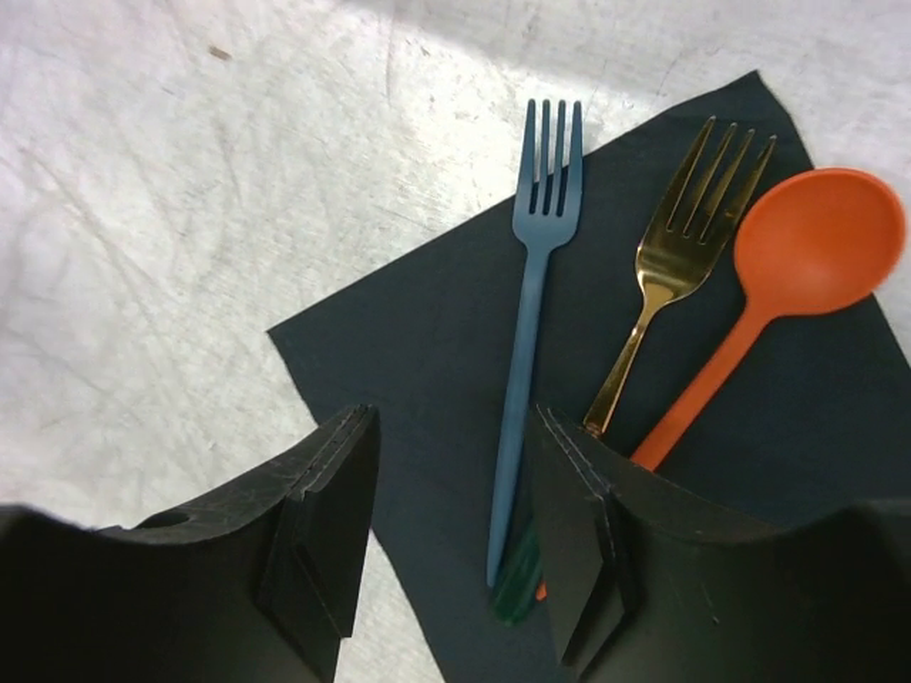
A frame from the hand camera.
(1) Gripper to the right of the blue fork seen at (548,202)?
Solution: no
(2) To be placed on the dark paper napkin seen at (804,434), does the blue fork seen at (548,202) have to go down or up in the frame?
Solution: down
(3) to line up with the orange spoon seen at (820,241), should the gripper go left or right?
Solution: right
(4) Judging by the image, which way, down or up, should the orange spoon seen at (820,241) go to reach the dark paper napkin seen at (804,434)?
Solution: down
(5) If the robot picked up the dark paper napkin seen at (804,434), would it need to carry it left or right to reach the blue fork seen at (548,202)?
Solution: left
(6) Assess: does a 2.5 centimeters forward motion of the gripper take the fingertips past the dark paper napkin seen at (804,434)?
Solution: yes
